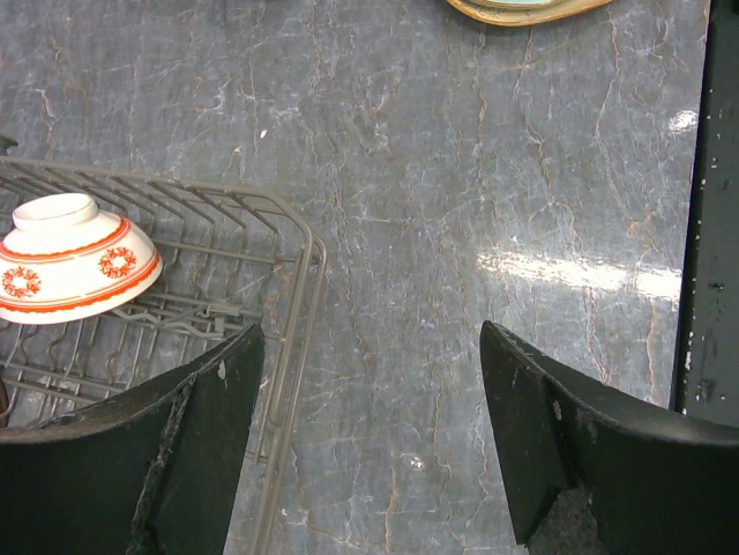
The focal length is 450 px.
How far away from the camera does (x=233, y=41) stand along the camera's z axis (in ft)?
1.386

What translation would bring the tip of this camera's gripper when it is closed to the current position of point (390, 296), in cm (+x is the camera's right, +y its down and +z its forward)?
(1.3, -0.5, 21.0)

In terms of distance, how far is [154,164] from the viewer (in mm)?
410

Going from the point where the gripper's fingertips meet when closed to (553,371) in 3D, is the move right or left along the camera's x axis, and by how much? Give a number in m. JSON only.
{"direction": "right", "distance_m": 0.041}

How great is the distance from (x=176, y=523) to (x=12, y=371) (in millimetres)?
416

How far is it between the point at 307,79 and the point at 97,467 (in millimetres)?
400

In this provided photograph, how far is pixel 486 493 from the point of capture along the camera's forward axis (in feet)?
1.062

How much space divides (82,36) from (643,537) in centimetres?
58.0

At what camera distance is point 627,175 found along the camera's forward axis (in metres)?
0.350

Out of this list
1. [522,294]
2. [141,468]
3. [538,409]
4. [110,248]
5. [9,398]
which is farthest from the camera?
[9,398]

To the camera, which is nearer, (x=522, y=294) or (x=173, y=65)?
(x=522, y=294)

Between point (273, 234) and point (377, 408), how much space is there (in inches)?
6.55

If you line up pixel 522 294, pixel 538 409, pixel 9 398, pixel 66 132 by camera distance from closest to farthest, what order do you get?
pixel 538 409 < pixel 522 294 < pixel 9 398 < pixel 66 132

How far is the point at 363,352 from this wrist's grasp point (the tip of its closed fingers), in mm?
208

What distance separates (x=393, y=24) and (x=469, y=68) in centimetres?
8.2

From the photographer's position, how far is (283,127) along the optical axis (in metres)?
0.399

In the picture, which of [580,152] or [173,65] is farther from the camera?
[173,65]

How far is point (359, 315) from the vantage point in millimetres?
360

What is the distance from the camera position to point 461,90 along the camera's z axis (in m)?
0.382

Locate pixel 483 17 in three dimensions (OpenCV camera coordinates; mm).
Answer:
(87, -211, 363)

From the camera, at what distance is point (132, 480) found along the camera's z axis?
0.070 meters

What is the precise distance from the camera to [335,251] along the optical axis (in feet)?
1.220

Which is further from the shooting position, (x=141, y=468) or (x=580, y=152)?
(x=580, y=152)

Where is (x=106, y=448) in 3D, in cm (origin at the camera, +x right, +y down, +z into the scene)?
(-3.8, 2.4, 6.4)

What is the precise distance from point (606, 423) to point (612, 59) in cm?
39.5

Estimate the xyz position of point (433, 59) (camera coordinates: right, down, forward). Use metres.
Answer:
(0.050, -0.190, 0.391)

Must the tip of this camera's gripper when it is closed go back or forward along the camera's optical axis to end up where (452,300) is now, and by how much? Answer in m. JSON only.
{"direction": "forward", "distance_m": 0.202}
